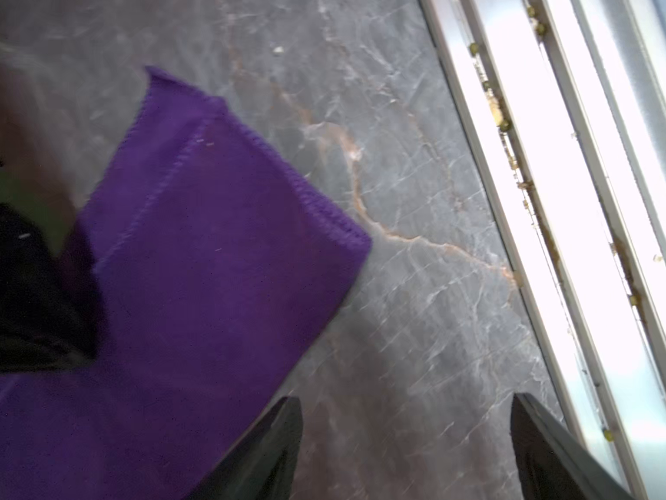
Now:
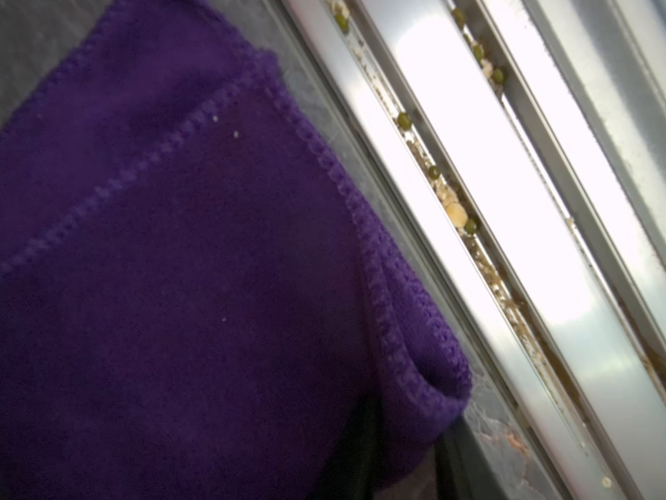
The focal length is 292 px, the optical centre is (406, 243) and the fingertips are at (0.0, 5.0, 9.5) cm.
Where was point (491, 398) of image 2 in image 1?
[494, 239]
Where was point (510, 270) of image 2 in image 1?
[526, 161]
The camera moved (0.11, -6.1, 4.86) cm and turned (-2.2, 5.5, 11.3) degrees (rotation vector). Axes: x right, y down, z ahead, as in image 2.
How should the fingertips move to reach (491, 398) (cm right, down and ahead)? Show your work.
Same point in image 1: (494, 239)
Lens distortion: small
Corrected for the turn = (494, 239) rotated by (2.2, -5.5, -11.3) degrees = (461, 214)
Shift in y = 214 - 398 = -184 px
Pixels from centre = 214 - 243 = -29 px
Depth = (focal length * move down - pixels from centre * move ahead) / shift = (292 * (-6.1) - (-29) * 4.86) / (-184) = (-1781.2 - (-140.94)) / (-184) = -1640.26 / (-184) = 8.9 cm
Right of the camera ~ 2.6 cm
Down from the camera ~ 4.4 cm
Offset = (right, down, depth) - fingertips = (2.6, 4.4, 8.9) - (0.0, 5.0, 9.5) = (2.6, -0.6, -0.6) cm
Is that point where the fingertips would close? maybe
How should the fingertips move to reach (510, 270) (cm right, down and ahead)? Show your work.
Same point in image 1: (526, 161)
Lens distortion: small
Corrected for the turn = (526, 161) rotated by (2.2, -5.5, -11.3) degrees = (477, 133)
Shift in y = 133 - 270 = -137 px
Pixels from centre = 133 - 243 = -110 px
Depth = (focal length * move down - pixels from centre * move ahead) / shift = (292 * (-6.1) - (-110) * 4.86) / (-137) = (-1781.2 - (-534.6)) / (-137) = -1246.6 / (-137) = 9.1 cm
Right of the camera = (x - centre x) * depth / focal length = (510 - 406) * 9.1 / 292 = 3.2 cm
Down from the camera = (y - centre y) * depth / focal length = (270 - 243) * 9.1 / 292 = 0.8 cm
Offset = (right, down, depth) - fingertips = (3.2, 0.8, 9.1) - (0.0, 5.0, 9.5) = (3.2, -4.2, -0.4) cm
Is that point where the fingertips would close? no
